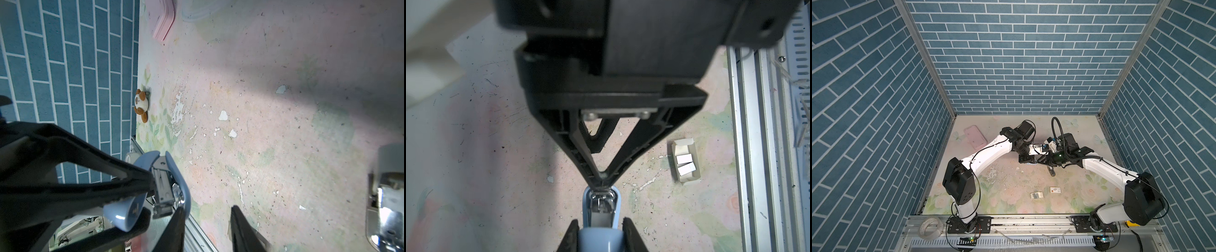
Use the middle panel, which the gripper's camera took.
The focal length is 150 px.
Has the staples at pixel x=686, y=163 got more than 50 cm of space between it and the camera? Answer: no
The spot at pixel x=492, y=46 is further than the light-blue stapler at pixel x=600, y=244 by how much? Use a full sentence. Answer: The distance from the camera to the spot at pixel x=492, y=46 exceeds that to the light-blue stapler at pixel x=600, y=244 by 20.4 cm.
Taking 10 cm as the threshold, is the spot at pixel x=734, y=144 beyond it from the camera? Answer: yes
